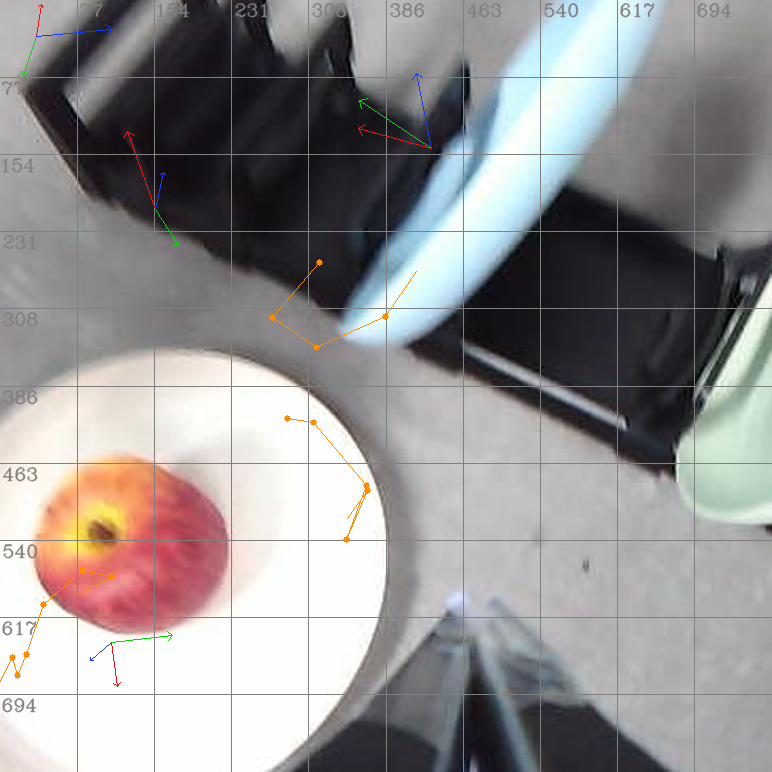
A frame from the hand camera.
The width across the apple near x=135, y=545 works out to 7.2 cm.
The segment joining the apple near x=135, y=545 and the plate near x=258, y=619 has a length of 7.6 cm.
